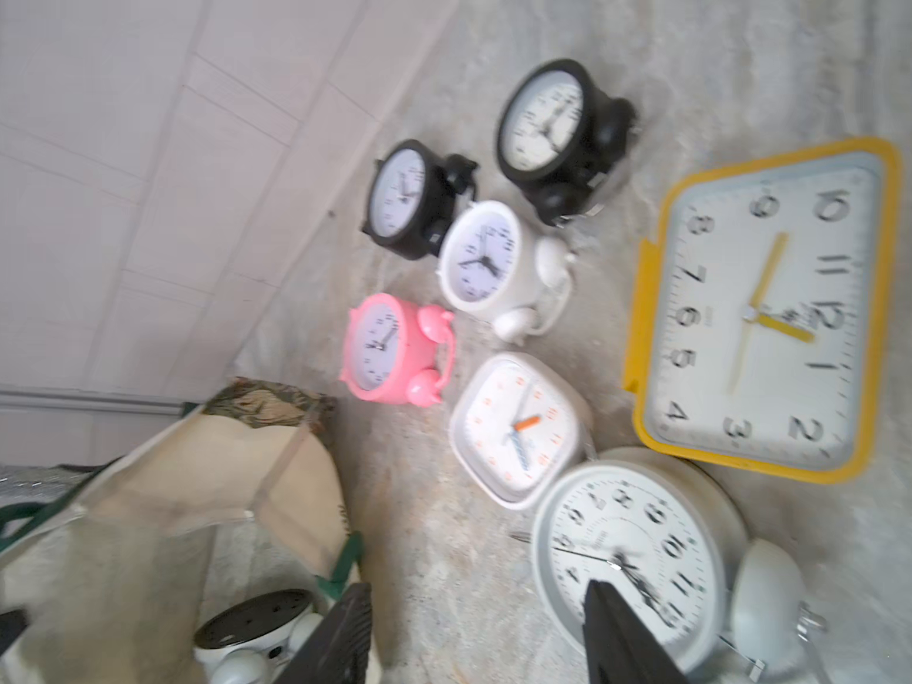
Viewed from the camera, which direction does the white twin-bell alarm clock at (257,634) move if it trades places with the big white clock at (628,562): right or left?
Right

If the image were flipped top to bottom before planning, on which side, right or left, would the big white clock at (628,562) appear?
Right

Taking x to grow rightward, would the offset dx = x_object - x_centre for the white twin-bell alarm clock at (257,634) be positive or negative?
Negative

